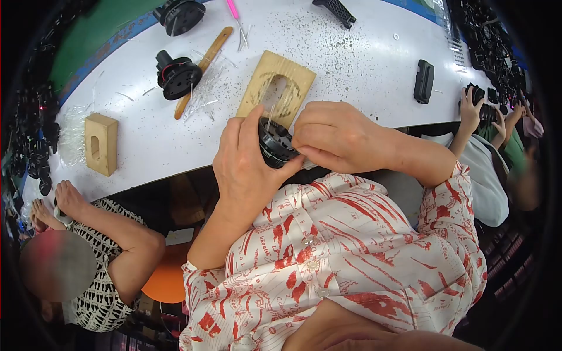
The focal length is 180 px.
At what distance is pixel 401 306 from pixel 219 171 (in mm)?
247

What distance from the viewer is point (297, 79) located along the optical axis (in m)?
0.232

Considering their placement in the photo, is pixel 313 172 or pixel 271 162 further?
pixel 313 172

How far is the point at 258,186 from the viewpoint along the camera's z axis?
8.10 inches

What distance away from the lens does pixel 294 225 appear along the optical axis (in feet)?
0.671

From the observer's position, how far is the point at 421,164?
19.7 centimetres

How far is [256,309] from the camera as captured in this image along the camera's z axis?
0.147m

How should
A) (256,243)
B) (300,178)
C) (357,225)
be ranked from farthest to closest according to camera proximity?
(300,178), (256,243), (357,225)

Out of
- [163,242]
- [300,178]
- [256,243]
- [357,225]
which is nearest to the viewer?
[357,225]

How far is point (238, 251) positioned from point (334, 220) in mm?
123

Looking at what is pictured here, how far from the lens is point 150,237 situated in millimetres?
302

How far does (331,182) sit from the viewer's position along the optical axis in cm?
26.2

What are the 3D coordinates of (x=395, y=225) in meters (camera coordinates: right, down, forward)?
(0.141, 0.055, 0.174)

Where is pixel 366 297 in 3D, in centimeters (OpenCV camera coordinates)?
(8.3, 10.8, 12.2)

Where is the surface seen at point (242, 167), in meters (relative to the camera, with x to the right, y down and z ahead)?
(-0.036, -0.012, 0.191)

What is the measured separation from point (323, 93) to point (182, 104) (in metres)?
0.245

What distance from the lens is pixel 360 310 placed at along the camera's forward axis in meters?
0.117

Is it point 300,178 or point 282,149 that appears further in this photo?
point 300,178

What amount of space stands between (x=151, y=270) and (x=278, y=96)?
0.443m

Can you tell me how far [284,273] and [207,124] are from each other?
261 millimetres

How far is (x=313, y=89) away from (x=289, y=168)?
159 millimetres

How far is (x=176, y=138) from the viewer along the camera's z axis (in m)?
0.294
